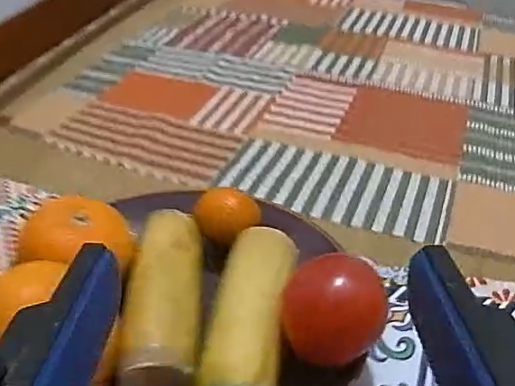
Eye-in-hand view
will need to grip the tomato @ column 333, row 301, how wide is it
Use cm. 4.4 cm
Checking: how far is the tomato @ column 333, row 301 from my camera right now? Use cm. 21.9 cm
